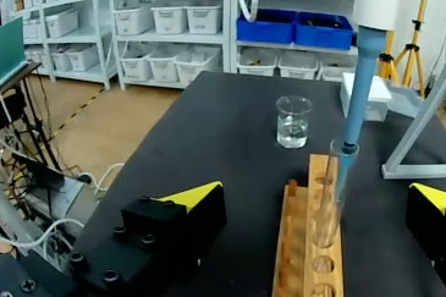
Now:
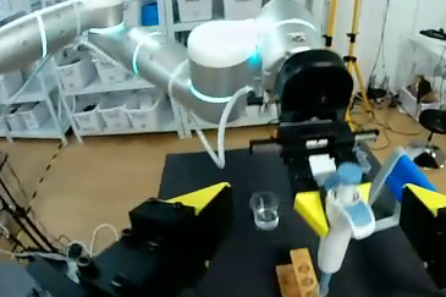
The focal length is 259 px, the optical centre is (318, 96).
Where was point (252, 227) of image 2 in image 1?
[271, 142]
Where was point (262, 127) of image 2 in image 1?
hidden
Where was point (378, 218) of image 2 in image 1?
[431, 164]
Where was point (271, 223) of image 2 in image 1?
[297, 140]
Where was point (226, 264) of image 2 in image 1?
[223, 172]
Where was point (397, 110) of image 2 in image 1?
out of view
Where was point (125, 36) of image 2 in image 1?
out of view
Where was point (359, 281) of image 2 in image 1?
[397, 232]
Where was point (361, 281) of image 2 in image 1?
[399, 232]
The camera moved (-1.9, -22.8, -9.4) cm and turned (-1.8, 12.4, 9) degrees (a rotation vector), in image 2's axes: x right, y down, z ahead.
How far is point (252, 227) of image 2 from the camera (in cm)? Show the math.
Match in image 1: (271, 142)
Lens distortion: too large to triangulate
Depth ≈ 56.4 cm
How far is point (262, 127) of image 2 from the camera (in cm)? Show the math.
Match in image 1: hidden, so can't triangulate
Depth ≈ 219.8 cm
